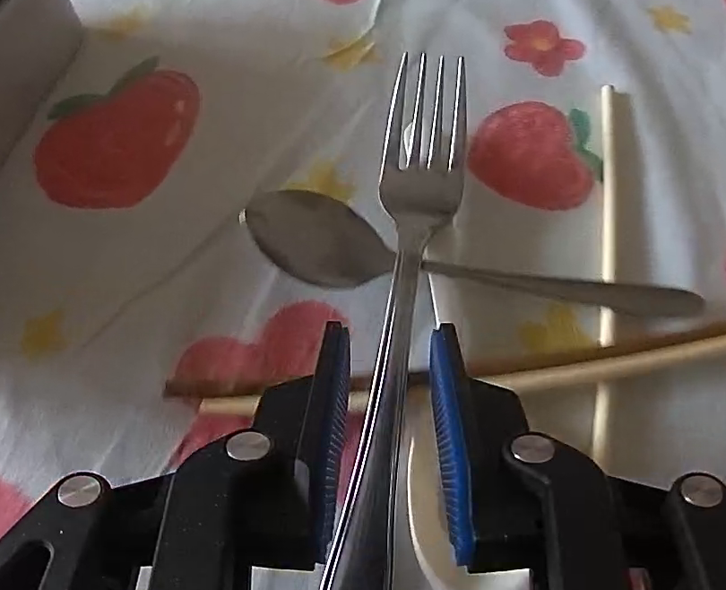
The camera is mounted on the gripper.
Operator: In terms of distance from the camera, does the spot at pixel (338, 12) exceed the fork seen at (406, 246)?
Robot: Yep.
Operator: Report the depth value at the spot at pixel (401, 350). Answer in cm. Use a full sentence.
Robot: The range from the camera to the spot at pixel (401, 350) is 15.7 cm.
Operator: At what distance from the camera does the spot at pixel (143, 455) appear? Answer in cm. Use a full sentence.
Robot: The distance from the camera to the spot at pixel (143, 455) is 15.5 cm.
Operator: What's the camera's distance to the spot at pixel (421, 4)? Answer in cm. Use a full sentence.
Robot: The spot at pixel (421, 4) is at a depth of 22.6 cm.
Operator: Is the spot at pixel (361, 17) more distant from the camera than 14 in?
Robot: Nope.
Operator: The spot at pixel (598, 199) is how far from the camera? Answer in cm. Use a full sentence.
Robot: Measured from the camera, the spot at pixel (598, 199) is 17.8 cm away.
